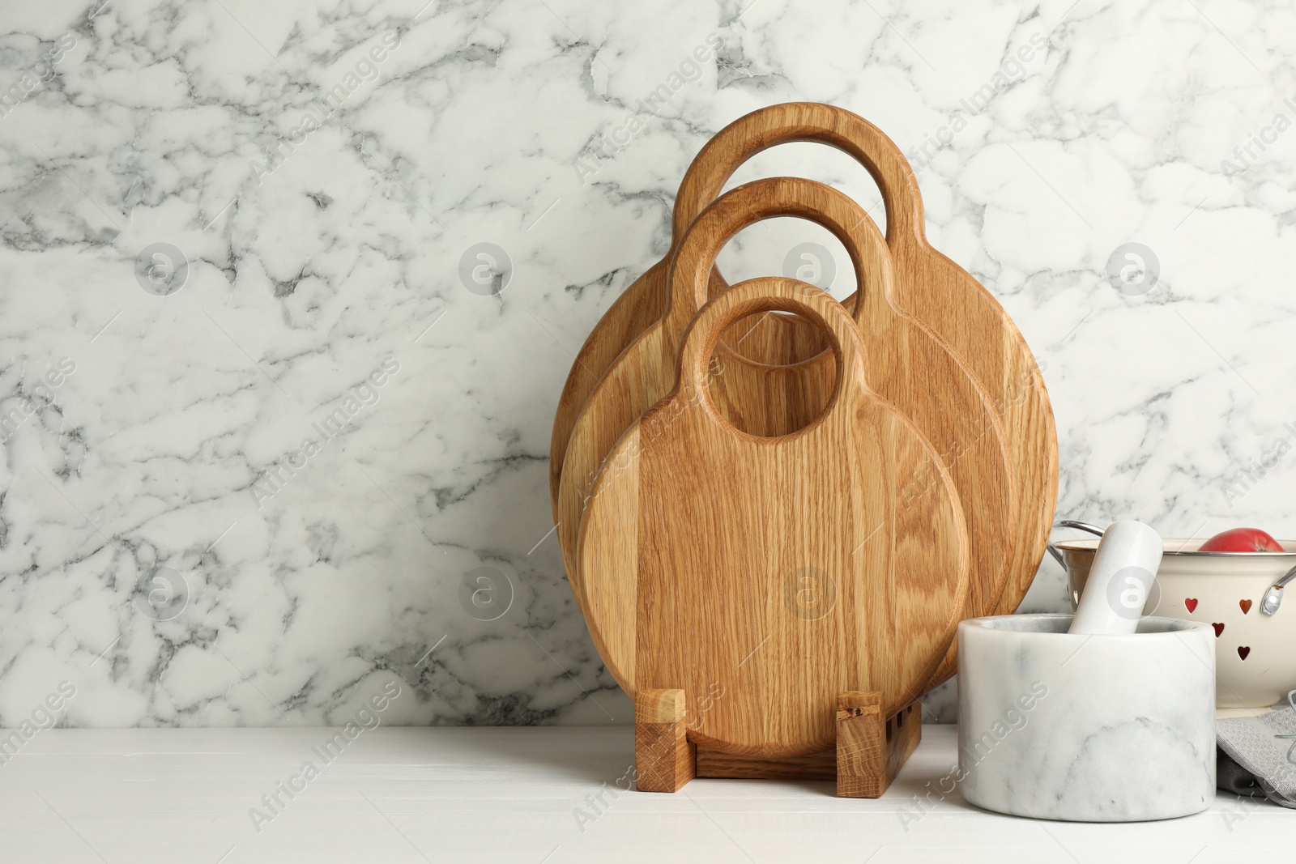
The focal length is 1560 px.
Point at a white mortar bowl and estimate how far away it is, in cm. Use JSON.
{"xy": [1086, 719], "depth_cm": 75.9}
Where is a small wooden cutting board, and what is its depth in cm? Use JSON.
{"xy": [774, 550], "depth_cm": 83.7}
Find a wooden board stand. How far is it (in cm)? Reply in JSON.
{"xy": [846, 763], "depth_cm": 82.1}
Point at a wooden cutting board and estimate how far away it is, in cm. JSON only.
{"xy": [913, 294], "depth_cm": 91.5}
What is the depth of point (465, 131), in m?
1.05
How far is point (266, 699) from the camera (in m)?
1.05
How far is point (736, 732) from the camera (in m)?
0.84
